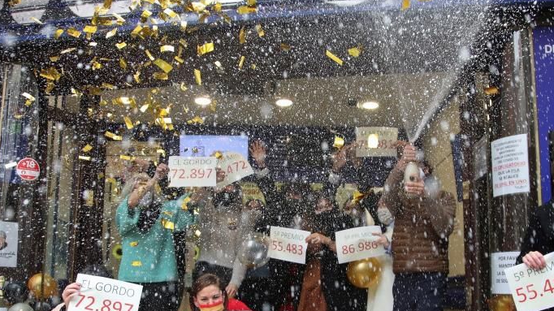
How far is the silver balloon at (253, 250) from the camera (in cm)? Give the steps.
Edges: (254, 232), (254, 267)
True size ≈ 33.2 cm
Size in pixels = 267 - 232 = 35 px
Focal length ≈ 520 px
Depth = focal length · true size / size in pixels = 520 · 33.2 / 35 = 493.3 cm
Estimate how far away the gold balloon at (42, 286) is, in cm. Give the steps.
Edges: (26, 285), (58, 285)
True size ≈ 29.7 cm
Size in pixels = 58 - 26 = 32 px
Depth = focal length · true size / size in pixels = 520 · 29.7 / 32 = 482.6 cm
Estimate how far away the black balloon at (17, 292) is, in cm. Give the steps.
Edges: (4, 292), (27, 292)
True size ≈ 21.5 cm
Size in pixels = 27 - 4 = 23 px
Depth = focal length · true size / size in pixels = 520 · 21.5 / 23 = 486.1 cm
